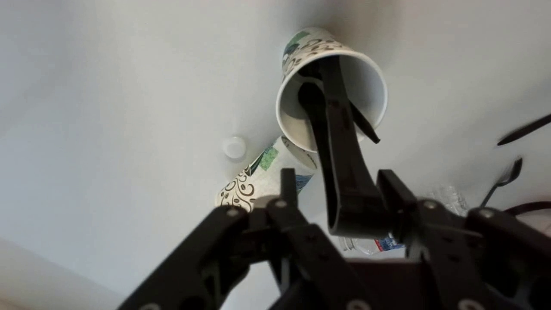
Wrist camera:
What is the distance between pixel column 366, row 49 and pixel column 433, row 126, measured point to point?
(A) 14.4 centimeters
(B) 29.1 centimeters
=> (A) 14.4 centimeters
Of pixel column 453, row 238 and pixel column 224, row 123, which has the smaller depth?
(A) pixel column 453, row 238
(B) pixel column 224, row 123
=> (A) pixel column 453, row 238
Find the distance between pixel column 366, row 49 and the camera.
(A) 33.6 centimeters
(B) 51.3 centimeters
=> (A) 33.6 centimeters
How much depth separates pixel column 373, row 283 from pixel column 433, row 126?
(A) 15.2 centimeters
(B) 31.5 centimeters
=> (B) 31.5 centimeters
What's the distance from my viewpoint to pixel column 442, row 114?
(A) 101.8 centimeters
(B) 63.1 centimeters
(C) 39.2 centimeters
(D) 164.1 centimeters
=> (C) 39.2 centimeters
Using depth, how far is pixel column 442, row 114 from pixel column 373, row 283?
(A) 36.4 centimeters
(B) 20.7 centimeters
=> (A) 36.4 centimeters
